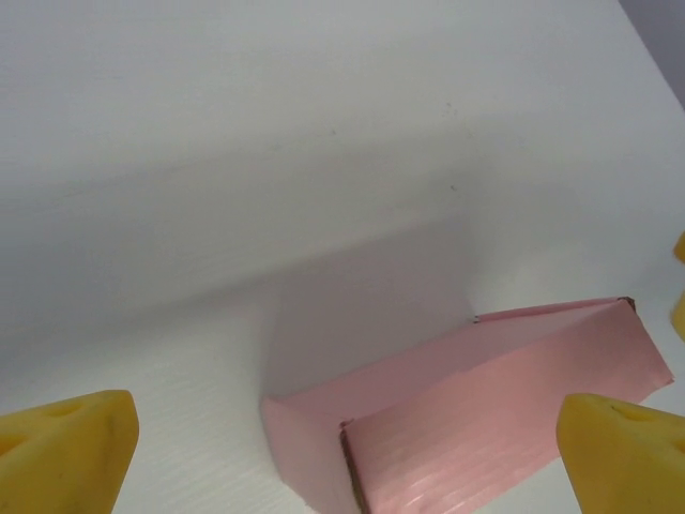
Q1. What distance is the pink paper box @ (441, 425) from the robot's fingertips?
[A] 2.2 in [B] 3.7 in
A1. A

